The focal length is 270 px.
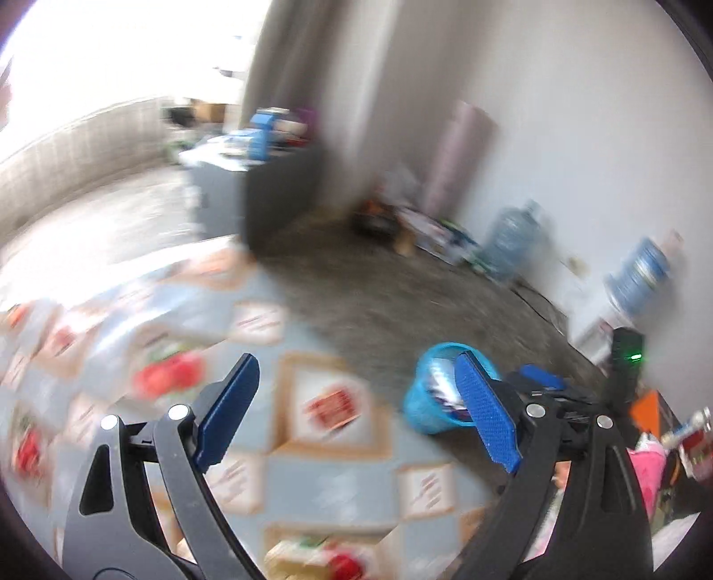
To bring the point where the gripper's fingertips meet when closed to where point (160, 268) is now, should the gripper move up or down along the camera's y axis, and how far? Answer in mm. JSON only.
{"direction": "up", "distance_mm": 60}

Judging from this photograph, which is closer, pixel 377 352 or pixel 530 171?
pixel 377 352

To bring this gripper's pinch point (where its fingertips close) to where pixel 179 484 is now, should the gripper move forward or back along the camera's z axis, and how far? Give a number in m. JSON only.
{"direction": "back", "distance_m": 0.089}

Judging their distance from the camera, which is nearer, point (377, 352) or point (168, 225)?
point (377, 352)

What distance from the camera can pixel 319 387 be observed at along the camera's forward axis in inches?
11.88

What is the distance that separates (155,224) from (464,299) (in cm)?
159.4

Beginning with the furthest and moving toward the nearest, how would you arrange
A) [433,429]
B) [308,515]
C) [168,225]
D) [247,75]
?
[168,225], [247,75], [433,429], [308,515]

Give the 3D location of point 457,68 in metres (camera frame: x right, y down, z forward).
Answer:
(0.568, -1.242, 1.143)

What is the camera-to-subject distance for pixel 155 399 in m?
0.23

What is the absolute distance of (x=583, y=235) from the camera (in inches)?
44.53

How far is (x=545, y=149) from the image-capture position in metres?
1.09

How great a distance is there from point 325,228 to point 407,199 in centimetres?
52.6

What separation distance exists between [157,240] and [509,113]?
1.92 metres

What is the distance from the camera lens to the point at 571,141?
3.171 ft

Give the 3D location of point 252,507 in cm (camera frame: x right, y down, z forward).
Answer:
(-10.4, 21.8, 18.4)

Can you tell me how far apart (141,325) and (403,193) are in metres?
1.46

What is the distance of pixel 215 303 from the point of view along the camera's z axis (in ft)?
1.13

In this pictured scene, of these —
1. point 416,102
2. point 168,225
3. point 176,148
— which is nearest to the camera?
point 168,225

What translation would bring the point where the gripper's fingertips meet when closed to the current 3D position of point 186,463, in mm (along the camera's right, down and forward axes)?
(-44, 12, -82)

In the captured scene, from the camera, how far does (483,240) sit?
1563 mm

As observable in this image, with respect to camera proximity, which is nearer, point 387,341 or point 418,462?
point 418,462

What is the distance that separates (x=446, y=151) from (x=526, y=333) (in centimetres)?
102.0

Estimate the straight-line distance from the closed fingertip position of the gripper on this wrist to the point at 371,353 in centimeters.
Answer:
79.9

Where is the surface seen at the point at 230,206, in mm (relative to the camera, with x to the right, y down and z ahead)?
(-479, -288, 909)

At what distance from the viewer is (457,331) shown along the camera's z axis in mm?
1055

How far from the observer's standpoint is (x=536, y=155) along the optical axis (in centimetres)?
113.6

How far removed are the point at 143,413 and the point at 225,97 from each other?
1.41 m
